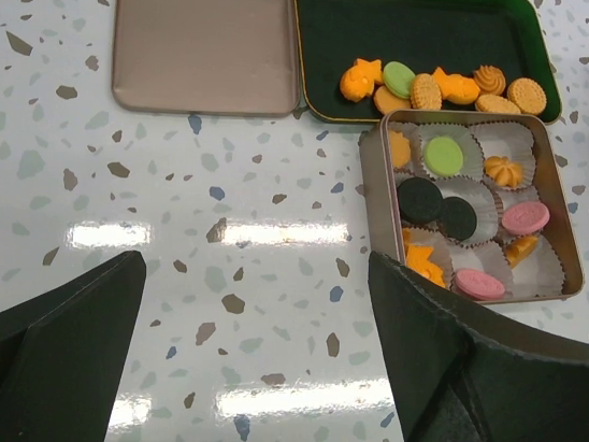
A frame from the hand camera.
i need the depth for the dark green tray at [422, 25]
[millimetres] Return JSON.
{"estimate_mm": 503}

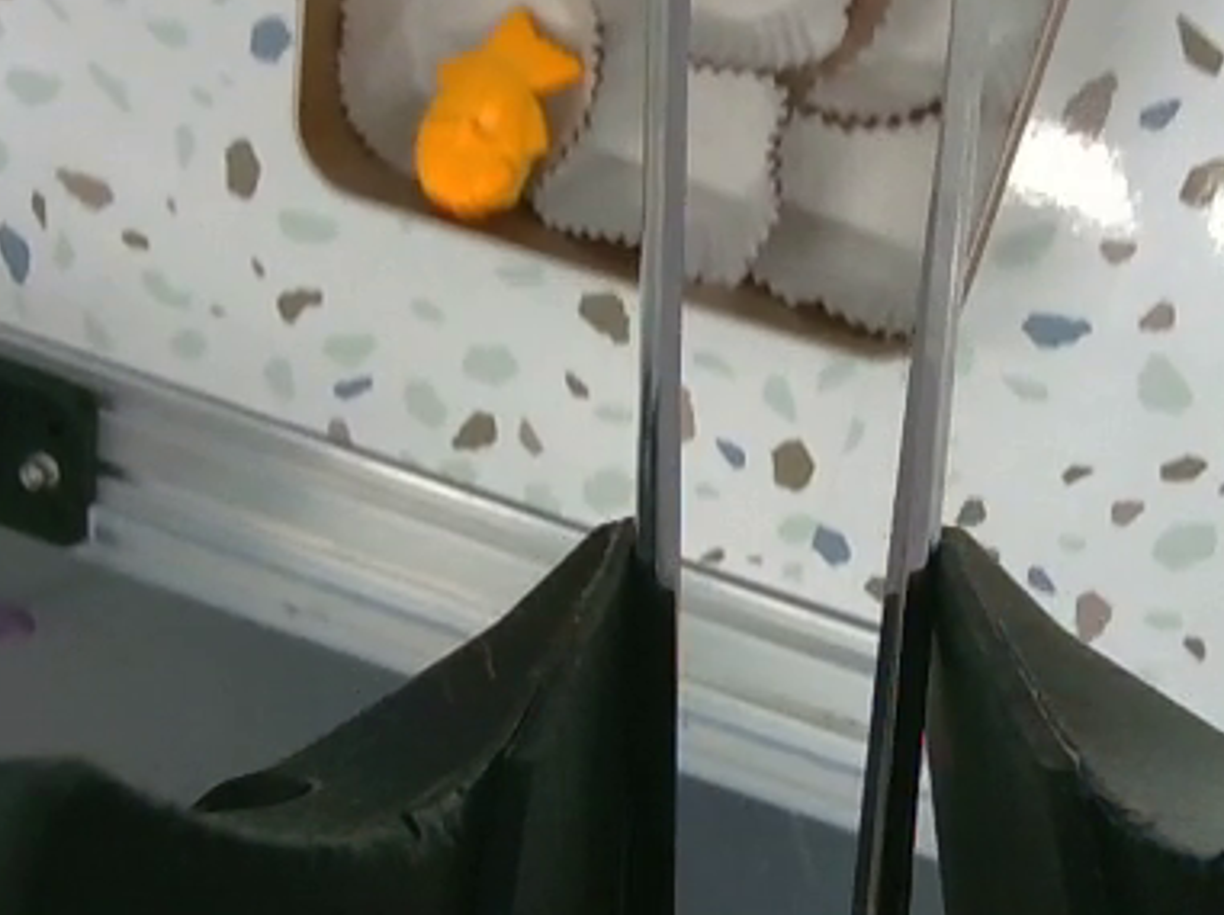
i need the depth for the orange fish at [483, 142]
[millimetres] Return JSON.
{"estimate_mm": 343}

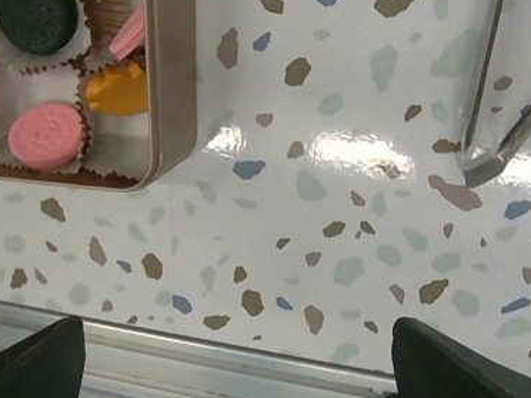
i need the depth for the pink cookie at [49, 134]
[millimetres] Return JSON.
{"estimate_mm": 325}

